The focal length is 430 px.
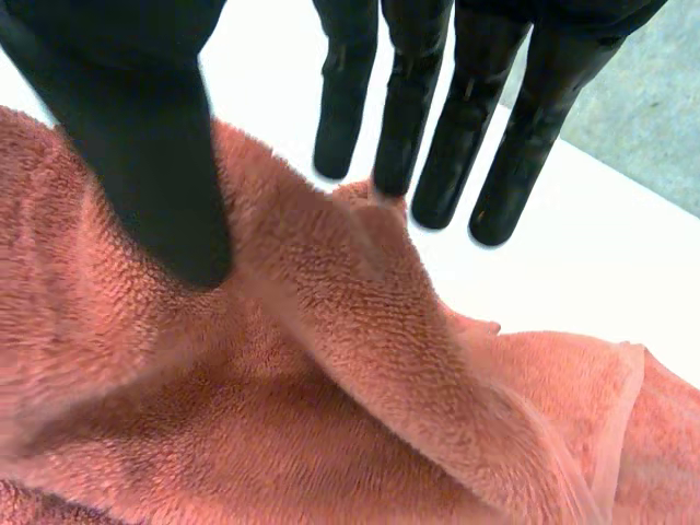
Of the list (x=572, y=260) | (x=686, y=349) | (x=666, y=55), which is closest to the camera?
(x=686, y=349)

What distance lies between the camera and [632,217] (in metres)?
0.50

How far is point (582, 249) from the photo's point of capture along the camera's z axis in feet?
1.44

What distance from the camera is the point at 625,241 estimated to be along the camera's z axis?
1.527 feet

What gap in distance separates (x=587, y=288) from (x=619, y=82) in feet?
1.38

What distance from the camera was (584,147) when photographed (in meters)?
0.69

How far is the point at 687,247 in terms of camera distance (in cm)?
47.6

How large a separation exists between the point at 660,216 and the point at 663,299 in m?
0.17

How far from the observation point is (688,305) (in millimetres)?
391

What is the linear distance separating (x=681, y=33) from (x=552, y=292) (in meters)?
0.45

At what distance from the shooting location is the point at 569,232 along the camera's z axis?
1.511ft

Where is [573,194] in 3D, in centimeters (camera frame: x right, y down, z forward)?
(28.1, -8.0, 53.0)

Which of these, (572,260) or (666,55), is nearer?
(572,260)

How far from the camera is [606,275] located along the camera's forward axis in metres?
0.41

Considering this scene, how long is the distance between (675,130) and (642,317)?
1.191 feet

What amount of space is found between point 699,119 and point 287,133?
1.743 feet

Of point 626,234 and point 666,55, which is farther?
point 666,55

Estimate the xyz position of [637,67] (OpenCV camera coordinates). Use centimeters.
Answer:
(41.5, -27.4, 60.9)

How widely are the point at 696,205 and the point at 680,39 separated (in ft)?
0.71

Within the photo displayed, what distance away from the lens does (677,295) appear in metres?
0.40

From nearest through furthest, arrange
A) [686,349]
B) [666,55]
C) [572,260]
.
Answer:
[686,349]
[572,260]
[666,55]

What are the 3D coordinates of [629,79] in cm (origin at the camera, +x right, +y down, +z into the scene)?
(41.1, -26.1, 61.9)

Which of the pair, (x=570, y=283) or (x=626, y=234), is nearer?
(x=570, y=283)
